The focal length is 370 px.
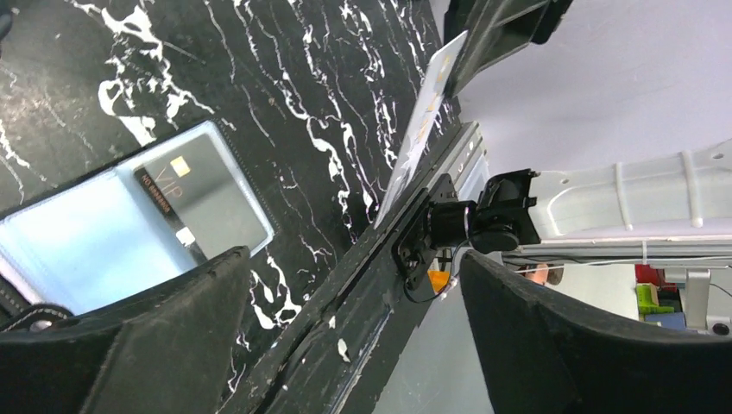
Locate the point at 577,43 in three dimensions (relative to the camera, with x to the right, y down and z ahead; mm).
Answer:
(337, -259, 571)

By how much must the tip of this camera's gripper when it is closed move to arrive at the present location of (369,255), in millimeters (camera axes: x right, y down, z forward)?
(13, 29, 239)

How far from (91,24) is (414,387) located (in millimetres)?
451

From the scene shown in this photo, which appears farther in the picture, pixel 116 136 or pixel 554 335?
pixel 116 136

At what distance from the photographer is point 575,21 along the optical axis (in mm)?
554

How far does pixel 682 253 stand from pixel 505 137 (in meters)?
0.346

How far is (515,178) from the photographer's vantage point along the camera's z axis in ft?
1.448

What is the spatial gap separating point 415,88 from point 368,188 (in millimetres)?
175

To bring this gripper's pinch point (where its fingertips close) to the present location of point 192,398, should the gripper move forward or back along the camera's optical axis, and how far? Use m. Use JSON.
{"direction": "back", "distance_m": 0.053}

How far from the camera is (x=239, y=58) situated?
27.0cm

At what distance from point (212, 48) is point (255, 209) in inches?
4.49

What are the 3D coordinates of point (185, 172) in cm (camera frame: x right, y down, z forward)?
(-10.7, -2.3, 22.9)

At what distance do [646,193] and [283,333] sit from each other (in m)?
0.355

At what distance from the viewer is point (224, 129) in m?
0.257

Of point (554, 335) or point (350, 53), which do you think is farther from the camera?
point (350, 53)

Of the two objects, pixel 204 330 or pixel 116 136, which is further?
pixel 116 136

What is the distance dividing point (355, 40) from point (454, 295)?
37.0cm

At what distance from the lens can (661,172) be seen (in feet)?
1.123

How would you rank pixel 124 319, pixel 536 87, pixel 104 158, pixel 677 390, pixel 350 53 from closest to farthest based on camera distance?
pixel 677 390
pixel 124 319
pixel 104 158
pixel 350 53
pixel 536 87

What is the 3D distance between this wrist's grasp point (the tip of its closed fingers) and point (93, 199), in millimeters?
138

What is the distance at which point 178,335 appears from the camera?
8.9 cm

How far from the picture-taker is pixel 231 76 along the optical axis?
0.865 ft

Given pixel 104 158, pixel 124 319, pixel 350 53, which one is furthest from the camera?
pixel 350 53

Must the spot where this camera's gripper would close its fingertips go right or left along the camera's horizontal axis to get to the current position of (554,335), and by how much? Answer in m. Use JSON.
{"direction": "right", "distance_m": 0.043}

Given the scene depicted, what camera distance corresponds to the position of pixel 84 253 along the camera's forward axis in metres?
0.182

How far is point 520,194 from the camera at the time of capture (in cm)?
42.0

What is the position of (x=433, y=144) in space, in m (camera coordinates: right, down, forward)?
(0.104, -0.092, 0.521)
